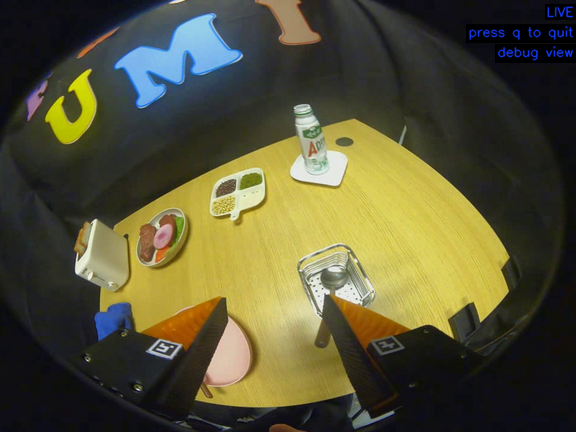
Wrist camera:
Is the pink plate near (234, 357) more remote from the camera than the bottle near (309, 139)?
No.

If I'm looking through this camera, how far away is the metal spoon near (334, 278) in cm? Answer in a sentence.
In this image, the depth of the metal spoon near (334, 278) is roughly 26.8cm.

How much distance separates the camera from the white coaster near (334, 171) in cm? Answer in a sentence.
The photo places the white coaster near (334, 171) at a depth of 45.1cm.

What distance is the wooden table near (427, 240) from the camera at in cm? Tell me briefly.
The depth of the wooden table near (427, 240) is 28.0cm.

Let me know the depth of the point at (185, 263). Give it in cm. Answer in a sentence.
The range from the camera to the point at (185, 263) is 38.5cm.

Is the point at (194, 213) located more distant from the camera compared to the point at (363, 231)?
Yes.

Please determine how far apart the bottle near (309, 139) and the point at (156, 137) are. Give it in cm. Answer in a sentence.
From the bottle near (309, 139) to the point at (156, 137) it is 45.2cm.

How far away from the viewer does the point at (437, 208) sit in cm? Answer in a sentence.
In camera coordinates, the point at (437, 208) has a depth of 31.1cm.

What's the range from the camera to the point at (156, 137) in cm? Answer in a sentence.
The camera's distance to the point at (156, 137) comes out to 44.9cm.

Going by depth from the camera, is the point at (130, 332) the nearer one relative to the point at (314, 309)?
Yes.

